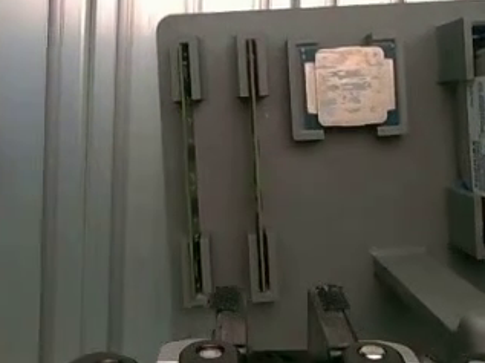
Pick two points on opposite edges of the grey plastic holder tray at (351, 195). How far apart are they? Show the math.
True size ≈ 16.6 cm
Edge pixels: (334, 9), (349, 299)
Size in the image = sqrt((349 - 334)^2 + (299 - 9)^2) = 290 px
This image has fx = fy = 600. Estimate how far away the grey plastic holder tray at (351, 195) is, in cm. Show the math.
Distance = focal length * true size / size in the image = 600 * 16.6 / 290 = 34.3 cm
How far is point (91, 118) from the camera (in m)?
0.348
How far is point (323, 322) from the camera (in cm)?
12.9
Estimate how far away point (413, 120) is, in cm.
34.5
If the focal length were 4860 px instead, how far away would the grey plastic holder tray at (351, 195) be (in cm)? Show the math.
Distance = focal length * true size / size in the image = 4860 * 16.6 / 290 = 278.2 cm
